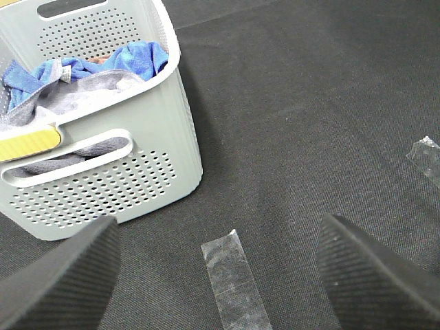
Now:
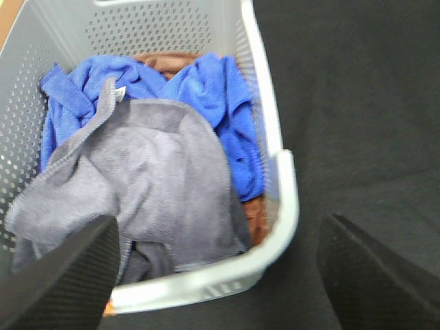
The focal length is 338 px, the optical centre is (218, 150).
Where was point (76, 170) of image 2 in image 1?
[35, 114]
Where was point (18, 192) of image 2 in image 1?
out of view
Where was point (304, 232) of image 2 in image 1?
[232, 150]
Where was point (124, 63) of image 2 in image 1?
[71, 60]
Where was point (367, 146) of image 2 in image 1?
[273, 87]
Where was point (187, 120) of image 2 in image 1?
[122, 80]
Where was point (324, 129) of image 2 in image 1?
[239, 84]
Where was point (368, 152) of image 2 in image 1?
[275, 90]
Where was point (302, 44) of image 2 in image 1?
[216, 37]
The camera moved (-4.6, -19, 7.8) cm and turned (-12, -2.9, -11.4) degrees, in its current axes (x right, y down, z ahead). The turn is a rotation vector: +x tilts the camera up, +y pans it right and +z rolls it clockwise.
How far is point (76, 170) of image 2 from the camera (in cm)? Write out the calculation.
Same point in image 1: (35, 114)
Lens distortion: small
With the camera's turn undone = (35, 114) rotated by (12, 2.9, 11.4) degrees = (65, 6)
Parallax in y = 6 - 170 = -164 px
Pixels from centre = 6 - 150 = -144 px
Depth = (focal length × move down - pixels from centre × move ahead) / parallax = (338 × (-19) - (-144) × 7.8) / (-164) = (-6422 - (-1123.2)) / (-164) = -5298.8 / (-164) = 32.3 cm
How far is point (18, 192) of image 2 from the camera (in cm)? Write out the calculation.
Same point in image 1: out of view, so can't triangulate
Depth by eye ≈ 34.6 cm
